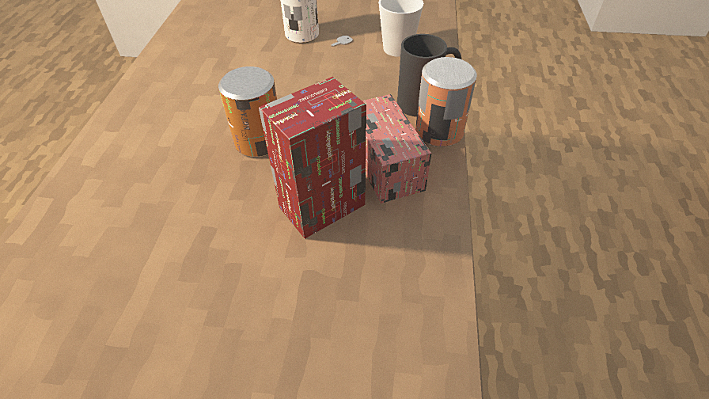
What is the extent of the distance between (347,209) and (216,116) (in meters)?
0.296

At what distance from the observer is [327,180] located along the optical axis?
0.529 m

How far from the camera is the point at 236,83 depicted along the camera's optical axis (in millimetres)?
610

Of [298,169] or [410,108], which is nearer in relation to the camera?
[298,169]

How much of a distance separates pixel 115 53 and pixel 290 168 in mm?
2368

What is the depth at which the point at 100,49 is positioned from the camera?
243.1 centimetres

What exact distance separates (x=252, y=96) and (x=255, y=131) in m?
0.055

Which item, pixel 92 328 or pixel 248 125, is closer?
pixel 92 328

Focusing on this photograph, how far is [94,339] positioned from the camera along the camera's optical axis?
1.616 feet

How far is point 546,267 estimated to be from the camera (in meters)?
1.519

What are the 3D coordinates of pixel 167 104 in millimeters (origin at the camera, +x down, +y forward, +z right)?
(-157, 760, -310)

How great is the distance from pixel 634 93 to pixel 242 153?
2120 millimetres

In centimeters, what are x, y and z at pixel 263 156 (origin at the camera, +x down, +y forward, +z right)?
(-6.4, 67.7, -13.5)

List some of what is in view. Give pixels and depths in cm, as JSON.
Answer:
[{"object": "can", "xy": [445, 100], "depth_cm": 61.9}, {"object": "cup", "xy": [398, 22], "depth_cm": 78.8}, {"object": "box", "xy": [317, 153], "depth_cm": 49.0}]

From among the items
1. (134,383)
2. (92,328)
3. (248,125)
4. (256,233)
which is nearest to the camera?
(134,383)

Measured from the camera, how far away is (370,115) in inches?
24.54

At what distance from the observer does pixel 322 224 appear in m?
0.580

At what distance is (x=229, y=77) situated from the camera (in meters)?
0.618
